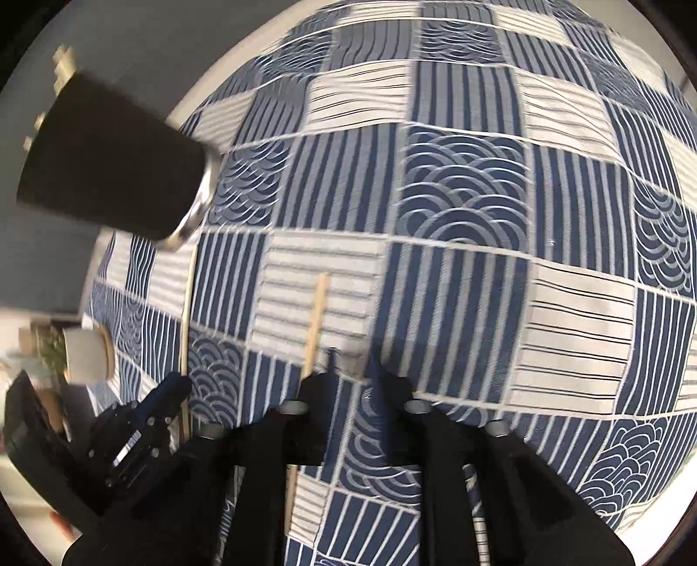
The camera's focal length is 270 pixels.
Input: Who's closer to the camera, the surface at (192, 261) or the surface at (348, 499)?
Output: the surface at (348, 499)
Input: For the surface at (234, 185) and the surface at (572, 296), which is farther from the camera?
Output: the surface at (234, 185)
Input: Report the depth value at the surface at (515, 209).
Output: 11.5 cm
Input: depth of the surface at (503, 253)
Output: 11.6 cm
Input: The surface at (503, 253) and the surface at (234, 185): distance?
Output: 19.0 cm
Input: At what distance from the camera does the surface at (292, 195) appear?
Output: 16.3 cm
